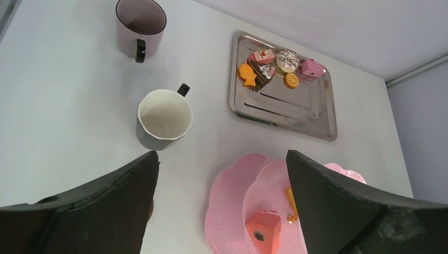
Is the separation between the white mug near (165, 112) and the tool tip below 0.4 m?
Answer:
yep
How far does the TCP still need to travel forward to reach the level of the mauve ceramic mug near (140, 13)? Use m. Round it.
Answer:
0.39 m
Is the mauve ceramic mug near (140, 13) further left than the gripper is?
Answer:
yep
